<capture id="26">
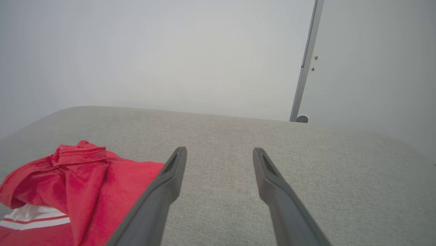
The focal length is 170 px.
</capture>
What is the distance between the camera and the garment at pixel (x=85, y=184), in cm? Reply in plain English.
The camera depth at the garment at pixel (x=85, y=184) is 22.0 cm.

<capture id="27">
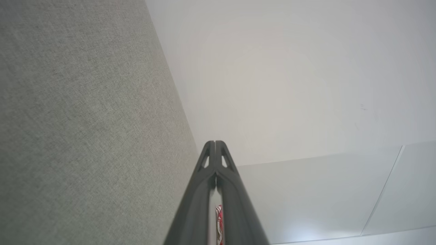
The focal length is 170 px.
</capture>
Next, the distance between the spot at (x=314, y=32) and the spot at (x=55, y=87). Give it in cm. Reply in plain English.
Taking depth into account, the spot at (x=314, y=32) and the spot at (x=55, y=87) are 56.6 cm apart.

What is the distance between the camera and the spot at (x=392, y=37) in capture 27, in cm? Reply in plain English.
The spot at (x=392, y=37) in capture 27 is at a depth of 43.7 cm.

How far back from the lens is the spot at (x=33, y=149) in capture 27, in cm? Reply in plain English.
The camera is separated from the spot at (x=33, y=149) in capture 27 by 11.5 cm.

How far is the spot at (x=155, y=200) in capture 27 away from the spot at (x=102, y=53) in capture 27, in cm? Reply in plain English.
The distance separating the spot at (x=155, y=200) in capture 27 and the spot at (x=102, y=53) in capture 27 is roughly 20.5 cm.

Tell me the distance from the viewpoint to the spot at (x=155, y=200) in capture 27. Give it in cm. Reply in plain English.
The camera depth at the spot at (x=155, y=200) in capture 27 is 24.0 cm.

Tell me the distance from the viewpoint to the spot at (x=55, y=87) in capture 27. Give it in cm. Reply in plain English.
The depth of the spot at (x=55, y=87) in capture 27 is 13.6 cm.

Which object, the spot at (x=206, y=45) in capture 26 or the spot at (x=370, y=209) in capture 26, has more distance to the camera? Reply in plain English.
Comparing the spot at (x=206, y=45) in capture 26 with the spot at (x=370, y=209) in capture 26, the object at greater depth is the spot at (x=206, y=45) in capture 26.

